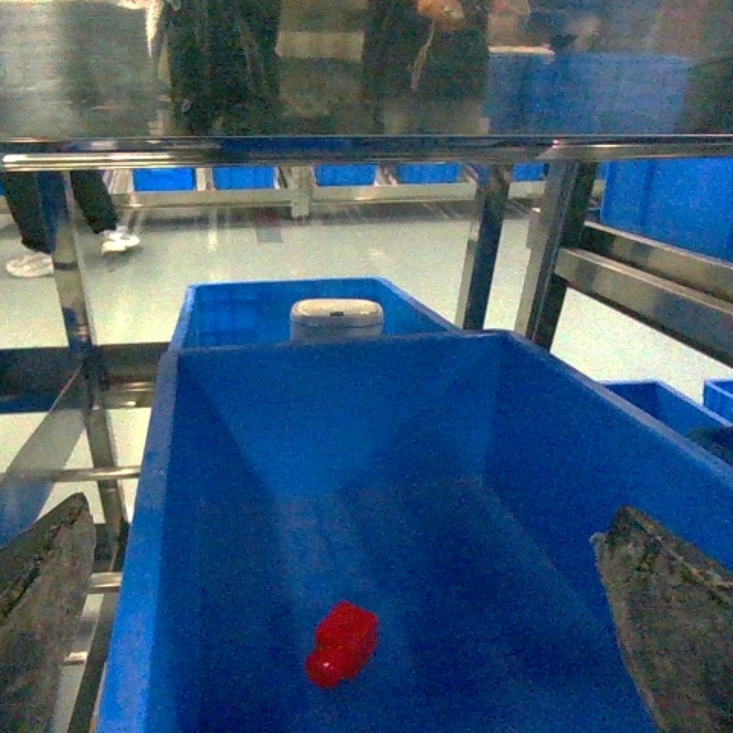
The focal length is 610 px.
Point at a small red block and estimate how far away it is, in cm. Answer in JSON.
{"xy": [342, 643], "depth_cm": 42.2}
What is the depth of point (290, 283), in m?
1.021
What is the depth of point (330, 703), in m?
0.419
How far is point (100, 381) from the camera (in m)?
1.031
